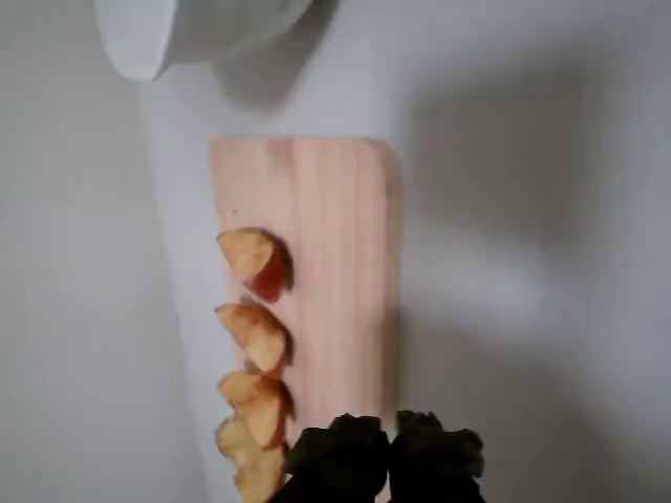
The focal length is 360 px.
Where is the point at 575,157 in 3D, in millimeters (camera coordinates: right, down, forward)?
(69, -30, 94)

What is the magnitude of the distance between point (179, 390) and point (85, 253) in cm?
25.0

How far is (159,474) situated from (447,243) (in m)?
0.631

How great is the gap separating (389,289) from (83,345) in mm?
474

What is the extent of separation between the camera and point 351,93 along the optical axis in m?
0.145

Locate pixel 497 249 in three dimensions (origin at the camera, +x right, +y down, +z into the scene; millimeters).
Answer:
(61, -8, 116)

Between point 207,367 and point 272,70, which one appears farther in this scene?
point 207,367

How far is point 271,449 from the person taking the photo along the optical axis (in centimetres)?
24.5

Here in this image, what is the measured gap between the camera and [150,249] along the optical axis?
498mm

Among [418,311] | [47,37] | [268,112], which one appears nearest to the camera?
[418,311]

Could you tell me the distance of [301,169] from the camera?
0.178 m

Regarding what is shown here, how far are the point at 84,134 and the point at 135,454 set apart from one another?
0.457 metres

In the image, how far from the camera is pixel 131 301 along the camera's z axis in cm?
50.3

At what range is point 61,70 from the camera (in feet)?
1.359

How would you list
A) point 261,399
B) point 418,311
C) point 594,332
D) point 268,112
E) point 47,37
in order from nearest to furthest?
point 594,332
point 418,311
point 268,112
point 261,399
point 47,37

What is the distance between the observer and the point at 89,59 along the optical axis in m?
0.428

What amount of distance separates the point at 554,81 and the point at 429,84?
0.122 feet

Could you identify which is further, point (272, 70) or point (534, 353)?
point (272, 70)

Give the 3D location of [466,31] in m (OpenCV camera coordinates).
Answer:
(0.046, -0.071, 0.106)

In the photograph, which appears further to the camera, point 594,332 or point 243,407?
point 243,407

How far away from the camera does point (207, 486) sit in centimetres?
64.5

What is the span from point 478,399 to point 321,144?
123 mm

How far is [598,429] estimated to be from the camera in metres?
0.108
